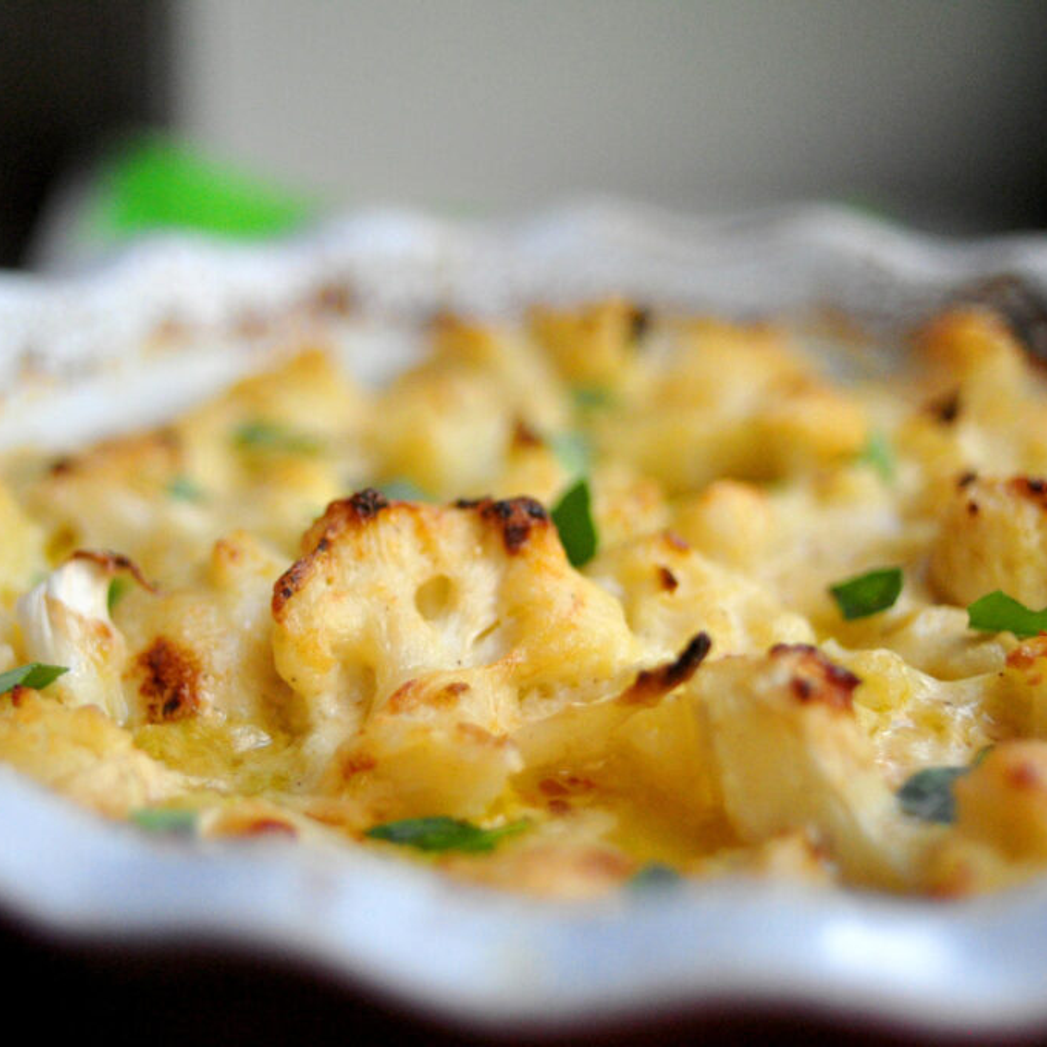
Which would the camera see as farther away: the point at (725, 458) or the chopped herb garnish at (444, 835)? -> That would be the point at (725, 458).
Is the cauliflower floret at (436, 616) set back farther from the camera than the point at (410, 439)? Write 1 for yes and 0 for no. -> 0
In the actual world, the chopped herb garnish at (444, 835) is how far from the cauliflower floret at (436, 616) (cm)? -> approx 3.6 centimetres
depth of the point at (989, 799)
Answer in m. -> Roughly 0.210 metres.
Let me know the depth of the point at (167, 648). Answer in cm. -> It's roughly 25.0 centimetres from the lens.
